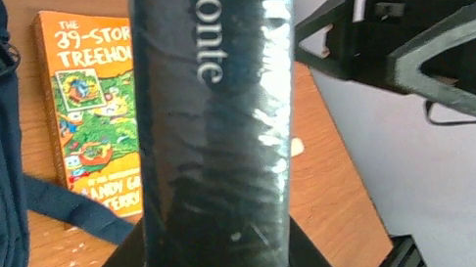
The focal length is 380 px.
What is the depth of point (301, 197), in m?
0.53
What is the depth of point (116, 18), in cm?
44.3
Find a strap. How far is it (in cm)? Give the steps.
Position in the image: (53, 201)
Edge pixels: (69, 223), (80, 195)
Span in pixels = √((80 − 69)² + (223 − 195)²) = 30 px
Actual span ≈ 2.3 cm
Distance = focal length × actual span / span in pixels = 380 × 2.3 / 30 = 29.1 cm
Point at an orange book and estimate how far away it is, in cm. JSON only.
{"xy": [85, 51], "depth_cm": 36.6}
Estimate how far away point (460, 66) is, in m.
0.21
